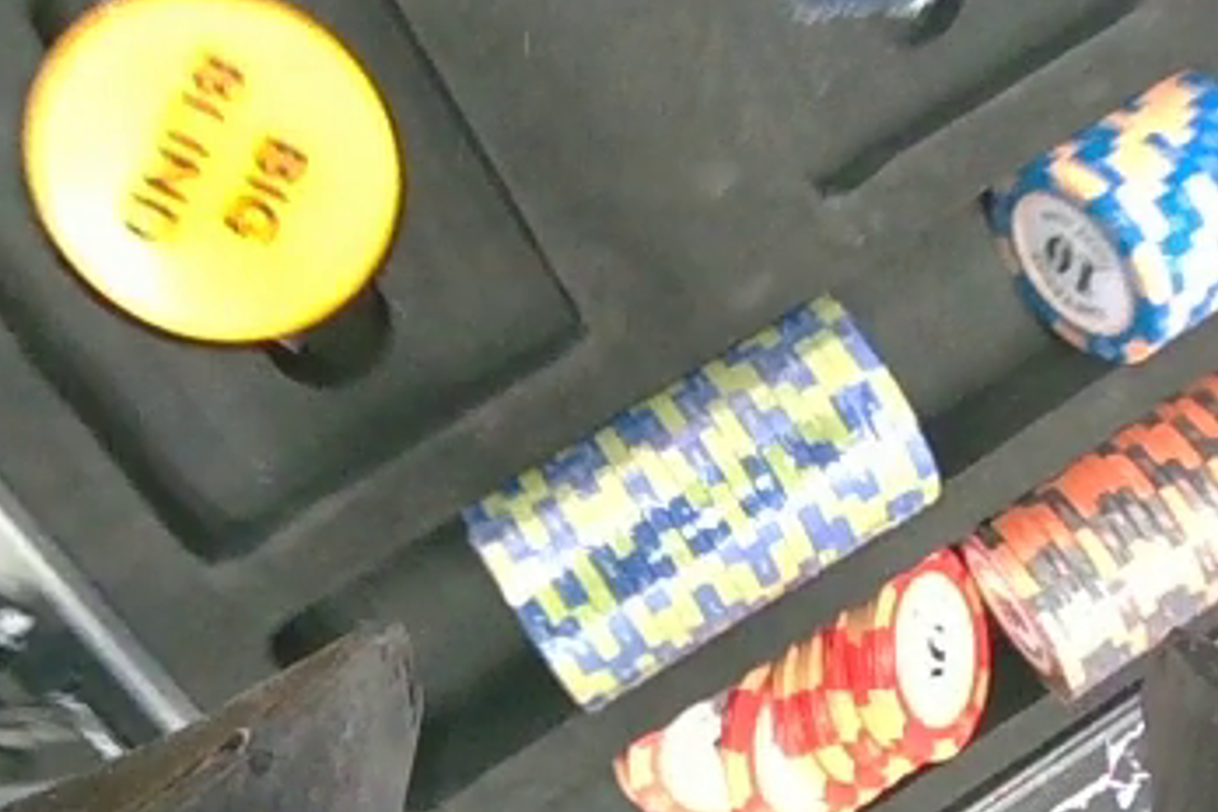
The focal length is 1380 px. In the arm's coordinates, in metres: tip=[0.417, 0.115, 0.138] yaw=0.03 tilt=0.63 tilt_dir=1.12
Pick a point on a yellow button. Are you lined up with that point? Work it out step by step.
Yellow button: pixel (211, 159)
Going straight down, the gripper lands at: (647, 497)
Error right in the picture ~ -0.056 m
Error up in the picture ~ 0.049 m
Picture right, in the arm's axes = (cos(yaw), sin(yaw)) = (cos(0.03), sin(0.03)) = (1.000, 0.030)
Picture up, in the arm's axes = (-sin(yaw), cos(yaw)) = (-0.030, 1.000)
Move = error right * picture right + error up * picture up = -0.056 * (1.000, 0.030) + 0.049 * (-0.030, 1.000) = (-0.057, 0.047) m
Target = tip + move = (0.417, 0.115) + (-0.057, 0.047) = (0.360, 0.162) m
Distance to move = sqrt((-0.057)**2 + 0.047**2) = 0.074 m
Lined up (within 0.02 m)? 0.074 >= 0.02, so no
